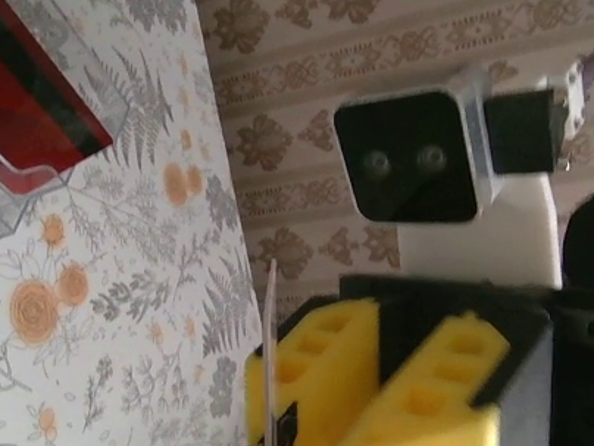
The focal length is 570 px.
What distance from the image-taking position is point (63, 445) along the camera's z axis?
33.7 cm

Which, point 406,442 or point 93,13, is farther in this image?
point 93,13

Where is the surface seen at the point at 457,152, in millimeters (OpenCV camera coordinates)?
(44, -19, 164)

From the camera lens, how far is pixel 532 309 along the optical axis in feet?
0.49

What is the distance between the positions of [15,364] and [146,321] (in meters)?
0.14

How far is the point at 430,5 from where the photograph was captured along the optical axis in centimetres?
63.6

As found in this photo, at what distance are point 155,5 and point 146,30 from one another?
0.123 feet

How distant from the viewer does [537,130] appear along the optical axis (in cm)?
16.3

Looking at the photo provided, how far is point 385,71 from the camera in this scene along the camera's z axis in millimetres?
659

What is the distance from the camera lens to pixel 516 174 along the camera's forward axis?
17.0 cm

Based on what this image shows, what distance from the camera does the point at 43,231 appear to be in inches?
13.82

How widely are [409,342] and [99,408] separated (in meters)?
0.27

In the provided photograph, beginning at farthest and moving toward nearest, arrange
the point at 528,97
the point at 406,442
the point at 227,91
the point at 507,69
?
the point at 227,91
the point at 507,69
the point at 528,97
the point at 406,442

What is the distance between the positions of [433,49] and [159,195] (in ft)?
1.13

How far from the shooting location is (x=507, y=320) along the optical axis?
0.15 meters

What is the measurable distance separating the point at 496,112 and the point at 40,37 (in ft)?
0.60

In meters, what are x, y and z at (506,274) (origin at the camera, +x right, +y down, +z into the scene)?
(0.066, 0.017, 0.185)

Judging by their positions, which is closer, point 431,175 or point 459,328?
point 459,328

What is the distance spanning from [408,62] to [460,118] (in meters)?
0.52

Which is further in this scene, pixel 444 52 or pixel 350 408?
pixel 444 52

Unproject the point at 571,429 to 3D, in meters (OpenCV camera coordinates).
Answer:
(0.075, 0.057, 0.158)

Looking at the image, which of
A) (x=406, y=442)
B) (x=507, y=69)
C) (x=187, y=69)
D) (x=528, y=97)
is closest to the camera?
(x=406, y=442)

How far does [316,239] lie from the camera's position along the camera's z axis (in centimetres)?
71.3
